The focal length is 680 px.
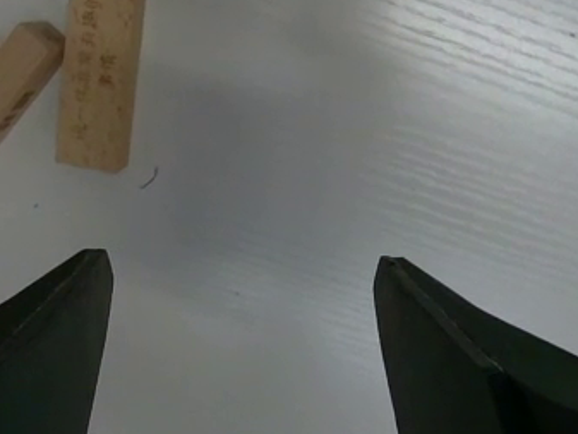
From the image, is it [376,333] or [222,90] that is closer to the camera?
[222,90]

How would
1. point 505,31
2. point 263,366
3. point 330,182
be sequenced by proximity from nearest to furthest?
1. point 505,31
2. point 330,182
3. point 263,366

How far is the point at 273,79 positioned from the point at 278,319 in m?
0.097

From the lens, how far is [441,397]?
0.103 metres

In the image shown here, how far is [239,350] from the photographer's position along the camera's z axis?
28.3 centimetres

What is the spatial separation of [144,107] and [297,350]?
116 mm

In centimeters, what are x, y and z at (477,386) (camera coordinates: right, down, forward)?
(2.4, 2.1, 8.7)

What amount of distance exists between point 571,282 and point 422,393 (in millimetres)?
171

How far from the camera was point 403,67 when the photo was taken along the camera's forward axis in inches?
9.57

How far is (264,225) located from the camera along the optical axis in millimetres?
265

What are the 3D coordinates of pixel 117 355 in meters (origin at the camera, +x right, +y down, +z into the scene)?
(-0.073, 0.059, 0.288)

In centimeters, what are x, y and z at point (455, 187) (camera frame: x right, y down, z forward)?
(6.2, -1.1, 25.5)

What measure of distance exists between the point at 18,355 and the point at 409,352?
0.066 meters

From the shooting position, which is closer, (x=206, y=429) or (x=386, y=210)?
(x=386, y=210)

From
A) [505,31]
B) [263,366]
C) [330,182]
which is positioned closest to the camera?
[505,31]

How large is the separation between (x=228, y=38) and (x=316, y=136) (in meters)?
0.049

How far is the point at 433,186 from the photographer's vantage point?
0.838ft

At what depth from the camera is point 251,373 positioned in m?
0.285

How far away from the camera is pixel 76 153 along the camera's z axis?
24.7 cm

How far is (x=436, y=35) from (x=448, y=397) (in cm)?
16.8

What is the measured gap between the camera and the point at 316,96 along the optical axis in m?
0.248

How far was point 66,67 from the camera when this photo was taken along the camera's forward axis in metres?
0.237

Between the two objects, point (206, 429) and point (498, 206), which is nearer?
point (498, 206)
